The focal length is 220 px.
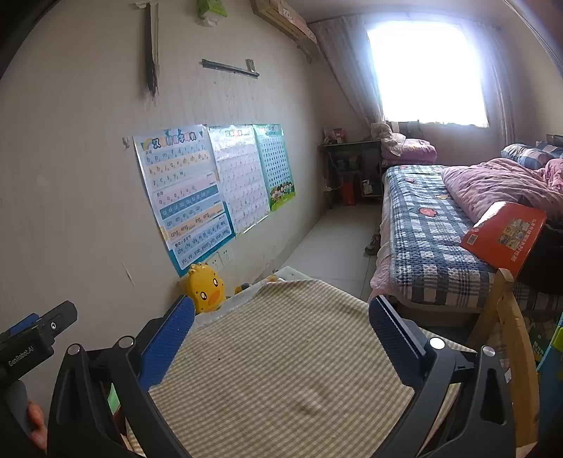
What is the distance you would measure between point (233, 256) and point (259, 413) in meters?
0.896

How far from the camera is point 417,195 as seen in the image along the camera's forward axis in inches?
34.21

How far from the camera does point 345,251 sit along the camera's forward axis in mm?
1546

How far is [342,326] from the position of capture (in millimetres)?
387

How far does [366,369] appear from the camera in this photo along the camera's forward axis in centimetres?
28.8

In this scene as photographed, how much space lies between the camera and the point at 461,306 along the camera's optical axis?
33.1 centimetres

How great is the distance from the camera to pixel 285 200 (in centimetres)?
158.7

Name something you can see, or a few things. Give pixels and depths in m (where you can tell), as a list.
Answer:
- red box (503,236)
- checked quilt (433,240): 0.500 m

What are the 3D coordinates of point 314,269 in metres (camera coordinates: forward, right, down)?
(1.422, 0.214, 0.212)

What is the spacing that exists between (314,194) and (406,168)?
93.3cm

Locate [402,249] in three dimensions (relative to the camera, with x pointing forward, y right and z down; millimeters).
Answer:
(497, 310, 31)

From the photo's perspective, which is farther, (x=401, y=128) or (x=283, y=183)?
(x=401, y=128)

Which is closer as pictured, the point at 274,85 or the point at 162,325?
the point at 162,325

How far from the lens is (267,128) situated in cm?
134.7

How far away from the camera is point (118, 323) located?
1.801ft

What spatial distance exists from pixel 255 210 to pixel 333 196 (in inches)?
56.88

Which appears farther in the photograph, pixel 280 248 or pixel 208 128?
pixel 280 248

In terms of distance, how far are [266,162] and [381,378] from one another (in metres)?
1.331
